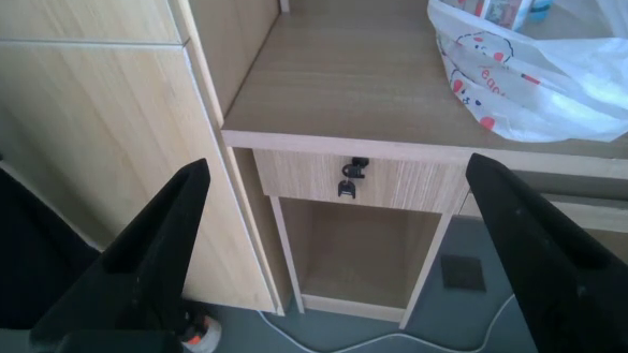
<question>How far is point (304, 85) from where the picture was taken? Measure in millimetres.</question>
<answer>Roughly 485 millimetres</answer>
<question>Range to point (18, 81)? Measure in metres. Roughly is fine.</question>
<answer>Roughly 0.42 metres</answer>
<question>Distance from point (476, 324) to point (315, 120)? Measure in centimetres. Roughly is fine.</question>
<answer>Roughly 79 centimetres</answer>
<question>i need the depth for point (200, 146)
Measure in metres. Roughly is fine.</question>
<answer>Roughly 0.46 metres</answer>
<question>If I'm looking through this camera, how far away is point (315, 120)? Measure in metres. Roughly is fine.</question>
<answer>Roughly 0.44 metres</answer>
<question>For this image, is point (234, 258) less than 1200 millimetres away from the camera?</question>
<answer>Yep</answer>
